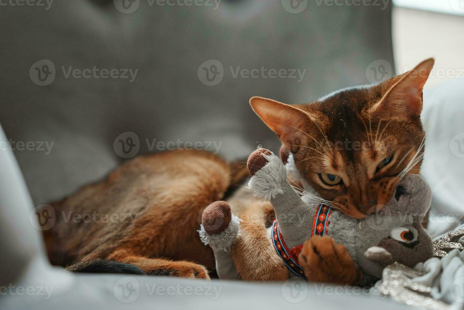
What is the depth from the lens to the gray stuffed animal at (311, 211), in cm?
69.8
